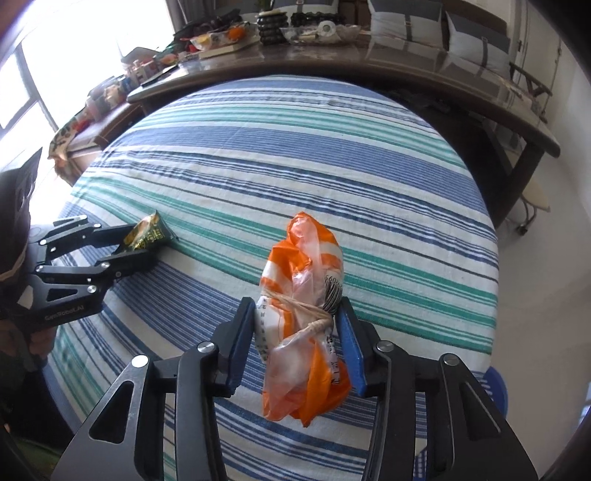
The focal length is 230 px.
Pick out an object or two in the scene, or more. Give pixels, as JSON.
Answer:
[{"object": "blue stool", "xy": [495, 389]}]

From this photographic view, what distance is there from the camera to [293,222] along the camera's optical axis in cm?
12.7

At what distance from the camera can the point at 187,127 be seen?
305 millimetres

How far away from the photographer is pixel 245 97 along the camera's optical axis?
33.7cm

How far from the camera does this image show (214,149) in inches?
10.00

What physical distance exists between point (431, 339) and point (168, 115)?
20.66 inches

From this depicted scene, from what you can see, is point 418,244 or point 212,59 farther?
point 212,59

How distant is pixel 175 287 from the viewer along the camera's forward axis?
0.163 metres

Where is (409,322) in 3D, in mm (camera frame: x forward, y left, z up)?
(133, -79, -52)

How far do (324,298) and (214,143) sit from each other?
24.7 cm

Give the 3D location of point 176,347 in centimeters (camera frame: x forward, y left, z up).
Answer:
(13.7, 8.4, -7.4)

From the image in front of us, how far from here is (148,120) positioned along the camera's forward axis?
1.209 ft

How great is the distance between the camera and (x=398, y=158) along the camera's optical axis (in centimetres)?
21.6

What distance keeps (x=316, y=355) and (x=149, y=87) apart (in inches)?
32.28

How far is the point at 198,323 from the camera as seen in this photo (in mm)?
146

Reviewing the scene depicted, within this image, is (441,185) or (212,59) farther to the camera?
(212,59)

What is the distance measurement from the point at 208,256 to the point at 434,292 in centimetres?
17.6

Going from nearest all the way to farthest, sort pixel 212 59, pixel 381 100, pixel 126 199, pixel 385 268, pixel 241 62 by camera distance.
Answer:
1. pixel 385 268
2. pixel 126 199
3. pixel 381 100
4. pixel 241 62
5. pixel 212 59
